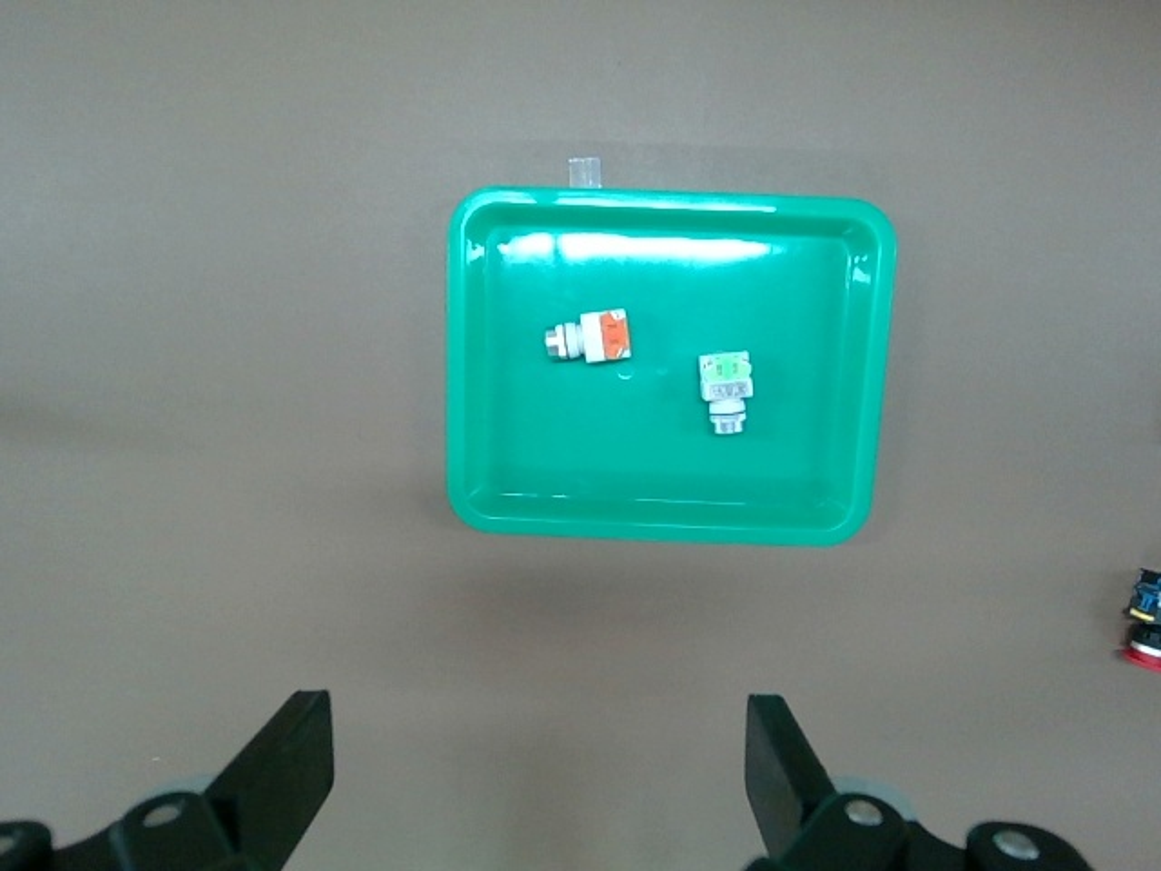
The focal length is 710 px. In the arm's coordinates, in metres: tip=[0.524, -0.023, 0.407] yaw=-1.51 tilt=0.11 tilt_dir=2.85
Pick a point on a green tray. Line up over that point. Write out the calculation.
Green tray: at (563, 449)
Spot straight below the gripper: (592, 424)
Offset right in the image ≈ -0.023 m
Offset up in the image ≈ -0.021 m
Image right, in the arm's axes = (cos(yaw), sin(yaw)) = (cos(-1.51), sin(-1.51)) = (0.061, -0.998)
Image up, in the arm's axes = (-sin(yaw), cos(yaw)) = (0.998, 0.061)
Move = offset right · image right + offset up · image up = -0.023 · (0.061, -0.998) + (-0.021) · (0.998, 0.061) = (-0.022, 0.022) m
Goal = tip + move = (0.524, -0.023) + (-0.022, 0.022) = (0.502, -0.001) m
Length of the move = √((-0.022)² + 0.022²) = 0.031 m
Already lined up (within 0.02 m)? 0.031 ≥ 0.02, so no
